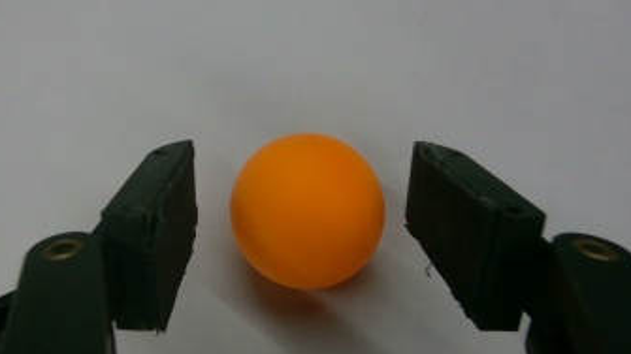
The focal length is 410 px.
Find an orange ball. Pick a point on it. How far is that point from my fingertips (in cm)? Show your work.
Where the fingertips would meet: at (301, 170), depth ≈ 11.2 cm
Orange ball: at (306, 198), depth ≈ 9.1 cm
Forward = object depth − fingertip depth = 9.1 − 11.2 = -2.1 cm
Right of the fingertips ≈ -0.1 cm
Down from the fingertips ≈ 0.5 cm
Total distance = √(forward² + right² + down²) = √((-2.1)² + (-0.1)² + 0.5²) = 2.2 cm
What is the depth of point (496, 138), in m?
0.145
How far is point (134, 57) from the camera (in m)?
0.158
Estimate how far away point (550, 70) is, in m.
0.160
